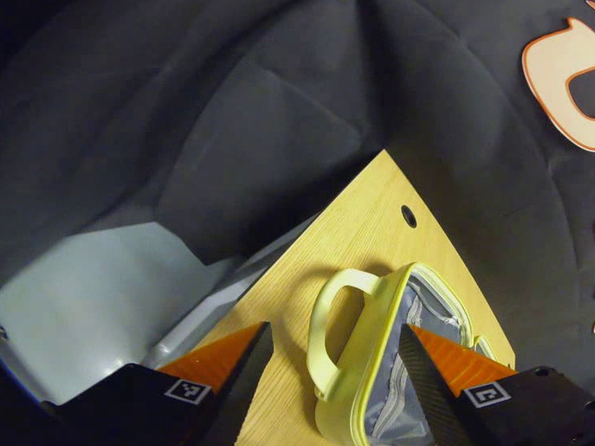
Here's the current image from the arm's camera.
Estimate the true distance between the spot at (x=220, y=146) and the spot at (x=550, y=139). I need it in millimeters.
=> Estimated: 827 millimeters.
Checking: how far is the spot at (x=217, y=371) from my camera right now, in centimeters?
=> I'd estimate 9.1 centimeters.
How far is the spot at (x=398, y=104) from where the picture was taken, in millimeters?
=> Roughly 507 millimeters.
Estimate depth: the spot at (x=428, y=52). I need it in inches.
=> I'd estimate 14.5 inches.
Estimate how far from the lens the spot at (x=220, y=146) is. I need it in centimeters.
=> Roughly 66.5 centimeters.
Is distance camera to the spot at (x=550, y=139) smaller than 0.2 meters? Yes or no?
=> no
